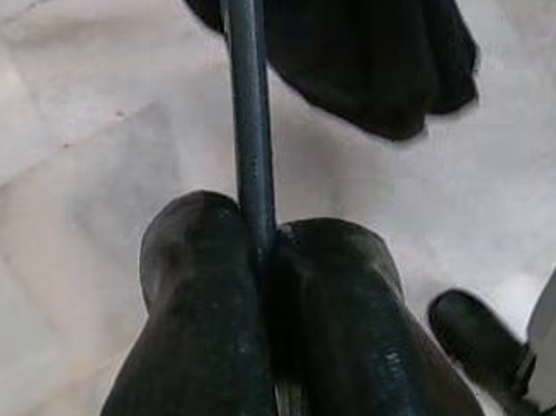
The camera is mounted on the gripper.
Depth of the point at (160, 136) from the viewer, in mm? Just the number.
832

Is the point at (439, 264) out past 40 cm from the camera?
Yes

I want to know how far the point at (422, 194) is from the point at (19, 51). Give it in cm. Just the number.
52.6

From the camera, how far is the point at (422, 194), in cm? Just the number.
83.5

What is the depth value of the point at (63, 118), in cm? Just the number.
83.0

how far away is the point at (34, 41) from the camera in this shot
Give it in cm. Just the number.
85.4

